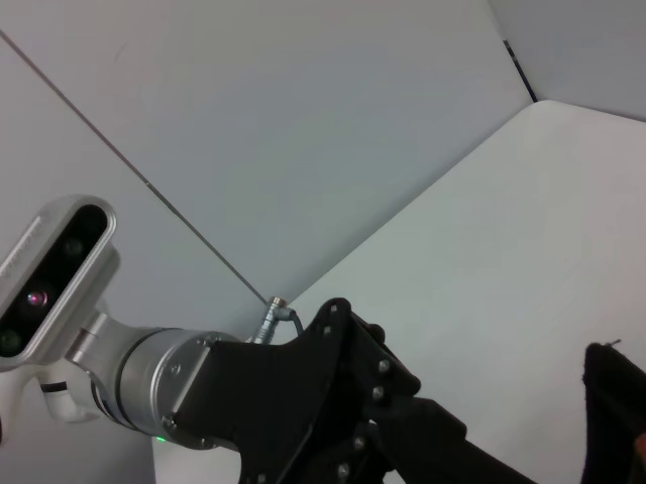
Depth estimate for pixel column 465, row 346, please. about 0.503 metres
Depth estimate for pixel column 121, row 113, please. about 0.591 metres
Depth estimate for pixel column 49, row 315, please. about 0.200 metres
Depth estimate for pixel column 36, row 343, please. about 0.196 metres
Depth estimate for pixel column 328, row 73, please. about 0.648 metres
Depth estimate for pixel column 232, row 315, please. about 0.715 metres
